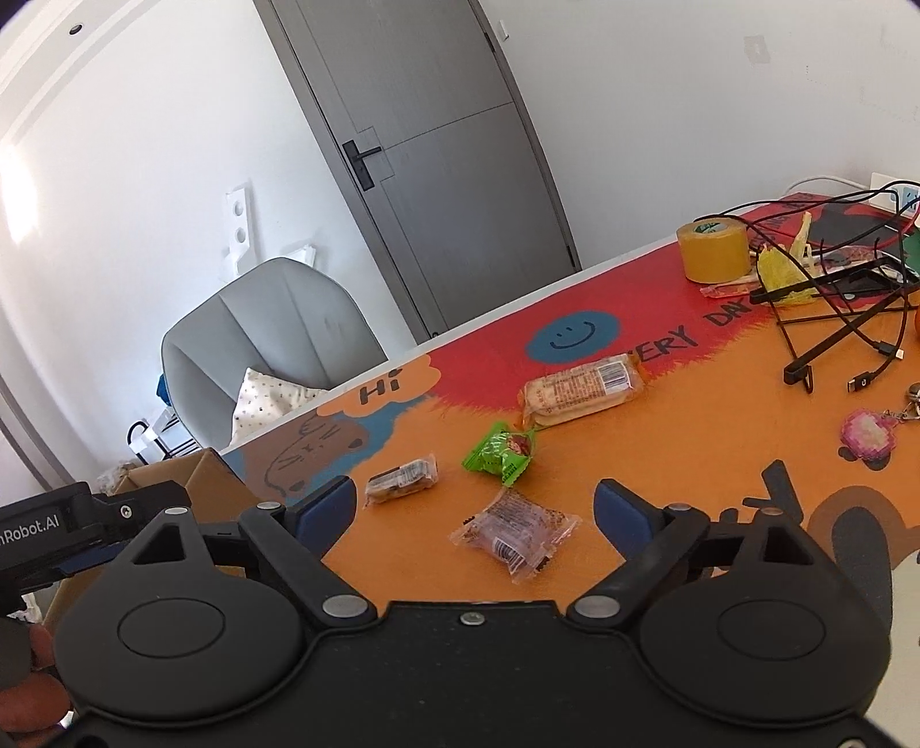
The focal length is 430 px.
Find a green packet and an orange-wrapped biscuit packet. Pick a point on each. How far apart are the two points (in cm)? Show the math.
Green packet: pixel (503, 453), depth ≈ 27.4 cm
Orange-wrapped biscuit packet: pixel (598, 385), depth ≈ 29.8 cm
Offset across the image ≈ 8.2 cm
Depth offset = 29.8 − 27.4 = 2.4 cm
Distance = √(offset across the image² + depth offset²) = √(8.2² + 2.4²) = 8.5 cm
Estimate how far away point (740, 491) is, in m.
0.205
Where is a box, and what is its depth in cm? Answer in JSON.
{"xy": [218, 494], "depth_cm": 27.0}
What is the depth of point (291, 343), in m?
0.905
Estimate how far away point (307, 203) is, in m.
1.627
